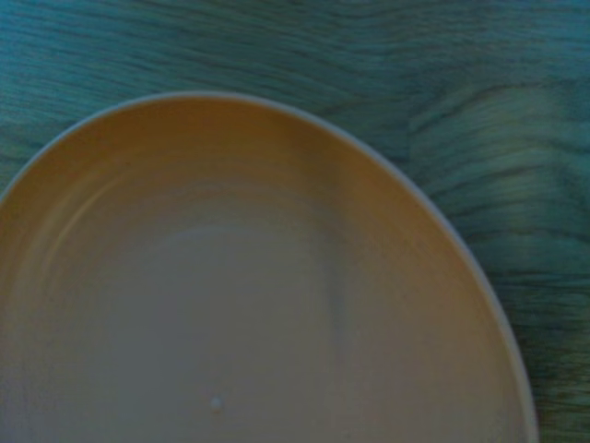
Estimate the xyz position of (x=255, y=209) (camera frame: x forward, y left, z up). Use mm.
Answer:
(173, 15, 5)

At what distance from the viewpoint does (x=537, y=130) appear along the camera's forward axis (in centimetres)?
15.1

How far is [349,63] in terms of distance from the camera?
0.553 ft

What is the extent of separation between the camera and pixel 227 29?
7.19 inches

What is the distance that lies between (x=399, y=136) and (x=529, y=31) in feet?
0.143

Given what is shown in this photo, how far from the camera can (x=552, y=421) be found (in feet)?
0.500

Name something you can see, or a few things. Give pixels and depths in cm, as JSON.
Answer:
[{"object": "plate", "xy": [250, 294], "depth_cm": 17.4}]

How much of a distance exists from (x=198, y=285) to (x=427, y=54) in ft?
0.327

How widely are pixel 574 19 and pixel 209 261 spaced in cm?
12.5

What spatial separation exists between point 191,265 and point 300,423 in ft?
0.197

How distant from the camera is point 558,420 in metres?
0.152

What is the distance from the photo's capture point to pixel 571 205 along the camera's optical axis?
14.9cm

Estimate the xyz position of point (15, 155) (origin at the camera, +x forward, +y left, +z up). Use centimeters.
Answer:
(21.8, 11.3, 2.7)

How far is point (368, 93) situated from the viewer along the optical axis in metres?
0.167

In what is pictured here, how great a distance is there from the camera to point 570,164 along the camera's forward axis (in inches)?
5.83
